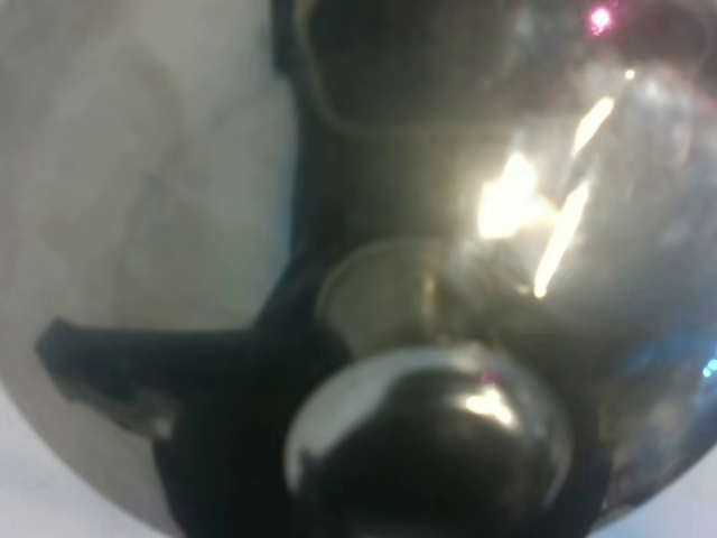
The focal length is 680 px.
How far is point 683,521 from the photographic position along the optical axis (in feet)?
0.726
